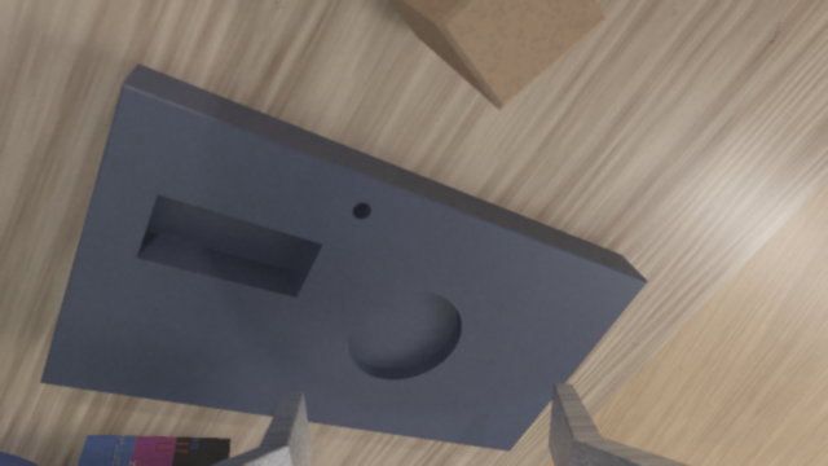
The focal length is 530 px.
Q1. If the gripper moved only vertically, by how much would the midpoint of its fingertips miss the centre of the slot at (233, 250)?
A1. 2.6 inches

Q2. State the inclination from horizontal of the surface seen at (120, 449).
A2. 90 degrees

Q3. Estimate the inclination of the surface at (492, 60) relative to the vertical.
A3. 90 degrees

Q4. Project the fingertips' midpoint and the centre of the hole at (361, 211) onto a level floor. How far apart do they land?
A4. 2.2 inches

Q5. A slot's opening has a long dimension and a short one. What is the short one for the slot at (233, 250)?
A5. 0.7 inches

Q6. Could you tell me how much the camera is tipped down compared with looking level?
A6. 55 degrees

